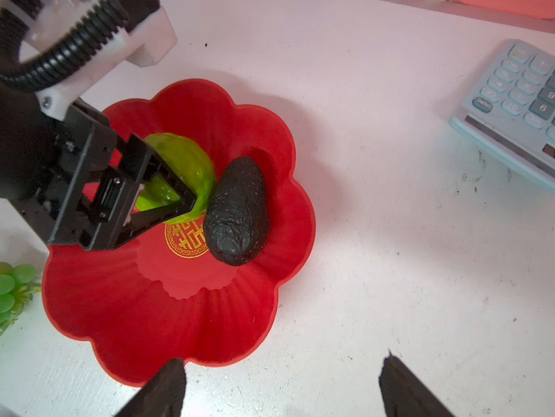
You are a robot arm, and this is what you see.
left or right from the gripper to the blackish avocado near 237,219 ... left
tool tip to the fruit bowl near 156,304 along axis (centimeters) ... 13
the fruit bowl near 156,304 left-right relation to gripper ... left
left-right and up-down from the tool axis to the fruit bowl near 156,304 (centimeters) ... 13 to the left / 9 down
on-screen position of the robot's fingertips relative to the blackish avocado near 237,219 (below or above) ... below
